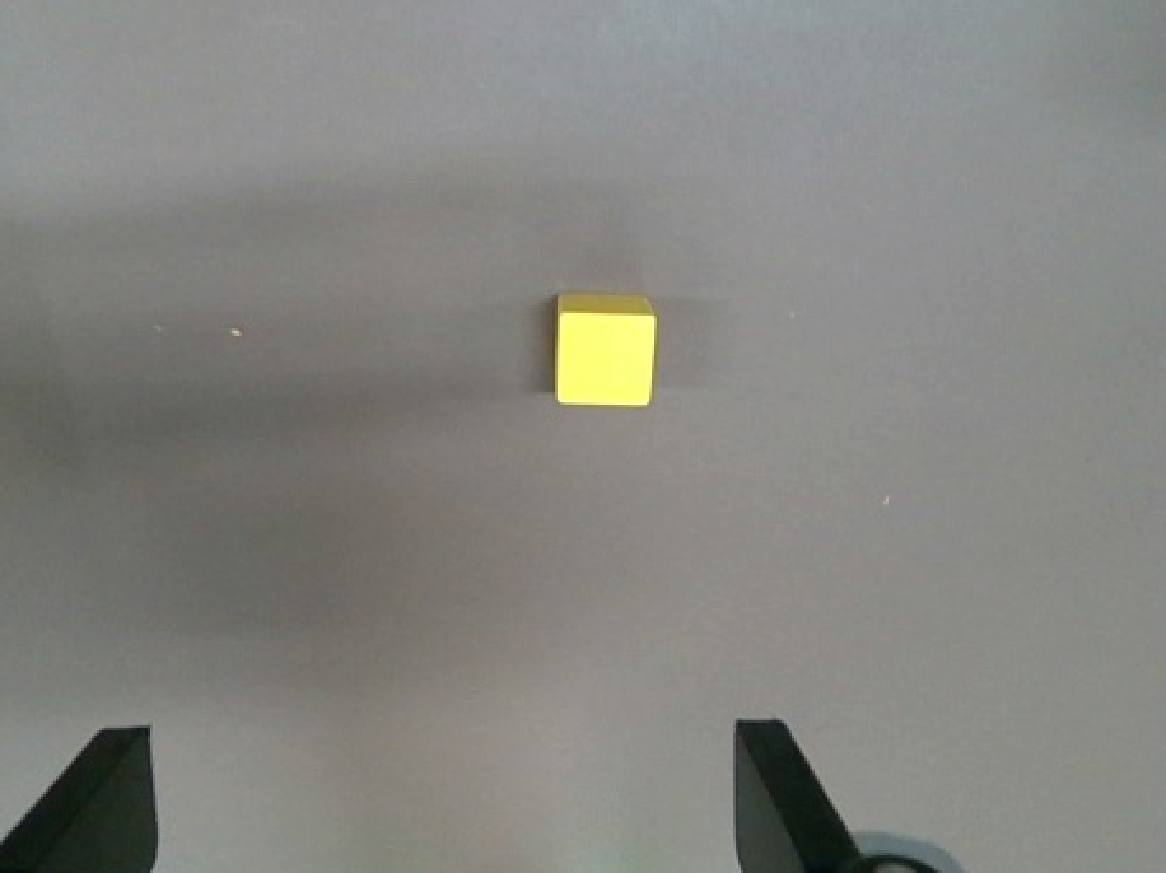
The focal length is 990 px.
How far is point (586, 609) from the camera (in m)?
0.608
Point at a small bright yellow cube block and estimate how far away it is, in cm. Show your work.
Location: (602, 329)
Edges: (603, 403), (608, 293)
Span in the image = √((608 - 603)² + (403 - 293)²) = 110 px
Actual span ≈ 5.9 cm
Depth = focal length × actual span / span in the image = 990 × 5.9 / 110 = 53.1 cm
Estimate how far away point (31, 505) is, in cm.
60.2
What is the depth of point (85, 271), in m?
0.555
